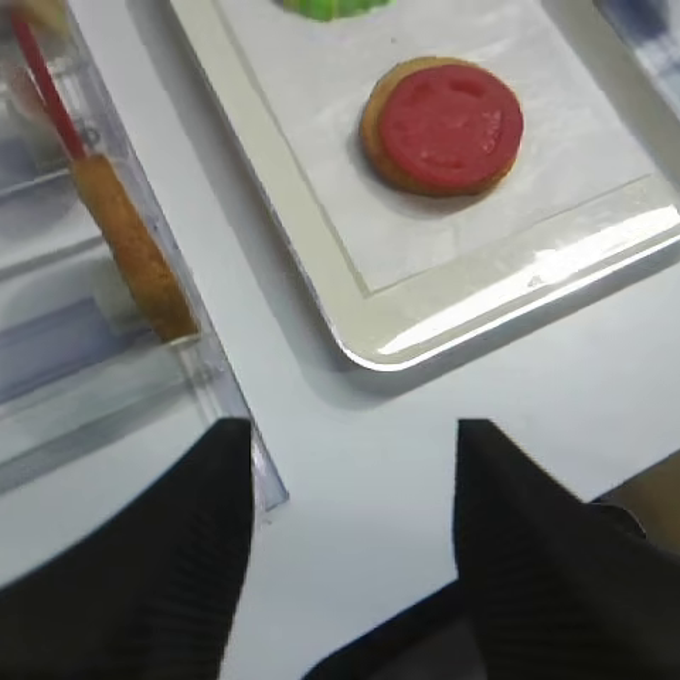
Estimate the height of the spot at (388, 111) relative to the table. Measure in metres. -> approx. 0.027 m
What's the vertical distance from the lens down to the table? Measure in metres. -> approx. 0.361 m
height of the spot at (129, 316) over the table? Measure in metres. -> approx. 0.024 m
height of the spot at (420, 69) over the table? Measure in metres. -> approx. 0.025 m
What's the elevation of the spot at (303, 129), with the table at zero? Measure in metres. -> approx. 0.000 m
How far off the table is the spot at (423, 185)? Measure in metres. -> approx. 0.018 m
